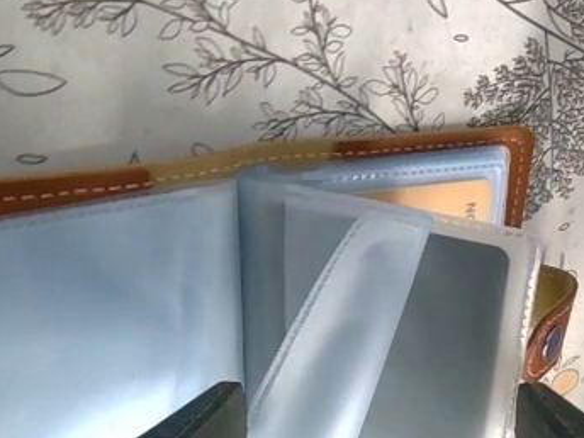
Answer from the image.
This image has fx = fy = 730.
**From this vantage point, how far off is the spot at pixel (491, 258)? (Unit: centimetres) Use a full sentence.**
The z-distance from the camera to the spot at pixel (491, 258) is 13.4 cm.

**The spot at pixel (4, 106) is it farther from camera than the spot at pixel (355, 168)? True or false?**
false

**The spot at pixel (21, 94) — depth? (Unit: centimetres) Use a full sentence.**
The depth at the spot at pixel (21, 94) is 14.1 cm.

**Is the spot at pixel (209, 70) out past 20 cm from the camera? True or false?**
false

